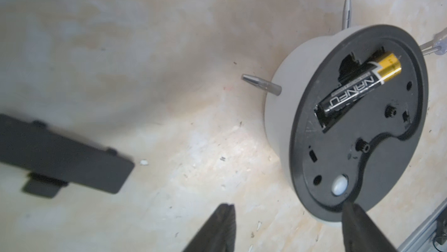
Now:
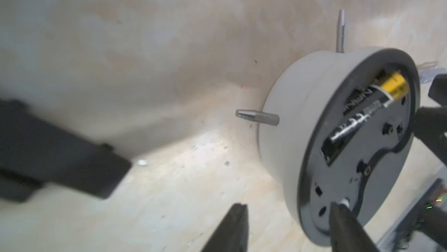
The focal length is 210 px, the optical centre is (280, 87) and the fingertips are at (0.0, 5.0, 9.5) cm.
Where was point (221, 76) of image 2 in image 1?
[203, 81]
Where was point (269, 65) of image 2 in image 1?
[249, 64]
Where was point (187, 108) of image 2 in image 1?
[175, 113]
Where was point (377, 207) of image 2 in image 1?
[385, 192]
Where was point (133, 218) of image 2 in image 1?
[145, 209]
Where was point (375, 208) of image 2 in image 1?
[383, 194]
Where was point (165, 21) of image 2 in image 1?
[142, 41]
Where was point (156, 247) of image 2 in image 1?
[170, 233]
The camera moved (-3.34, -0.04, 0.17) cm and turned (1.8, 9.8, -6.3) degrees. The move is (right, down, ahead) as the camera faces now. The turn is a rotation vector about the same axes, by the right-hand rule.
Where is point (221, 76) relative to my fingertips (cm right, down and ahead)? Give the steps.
Match in image 1: (203, 81)
Lens distortion: small
Without the rotation = (203, 81) rotated by (-1.8, -9.8, 6.3) degrees = (160, 76)
Parallax in x = 160 - 221 = -61 px
Pixels from centre = 160 - 280 = -120 px
Depth = (focal length × move right - pixels from centre × move ahead) / parallax = (210 × (-3.34) - (-120) × 0.17) / (-61) = (-701.4 - (-20.4)) / (-61) = -681 / (-61) = 11.2 cm
Right of the camera = (x - centre x) × depth / focal length = (221 - 280) × 11.2 / 210 = -3.1 cm
Down from the camera = (y - centre y) × depth / focal length = (76 - 87) × 11.2 / 210 = -0.6 cm
From the fingertips = (right, down, depth) - fingertips = (-3.1, -0.6, 11.2) - (0.0, 5.0, 9.5) = (-3.1, -5.6, 1.7) cm
Between the fingers? no
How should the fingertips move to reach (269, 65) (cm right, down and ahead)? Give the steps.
Match in image 1: (249, 64)
Lens distortion: small
Without the rotation = (249, 64) rotated by (-1.8, -9.8, 6.3) degrees = (214, 64)
Parallax in x = 214 - 269 = -55 px
Pixels from centre = 214 - 280 = -66 px
Depth = (focal length × move right - pixels from centre × move ahead) / parallax = (210 × (-3.34) - (-66) × 0.17) / (-55) = (-701.4 - (-11.22)) / (-55) = -690.18 / (-55) = 12.5 cm
Right of the camera = (x - centre x) × depth / focal length = (269 - 280) × 12.5 / 210 = -0.7 cm
Down from the camera = (y - centre y) × depth / focal length = (65 - 87) × 12.5 / 210 = -1.3 cm
From the fingertips = (right, down, depth) - fingertips = (-0.7, -1.3, 12.5) - (0.0, 5.0, 9.5) = (-0.7, -6.3, 3.0) cm
Between the fingers? no
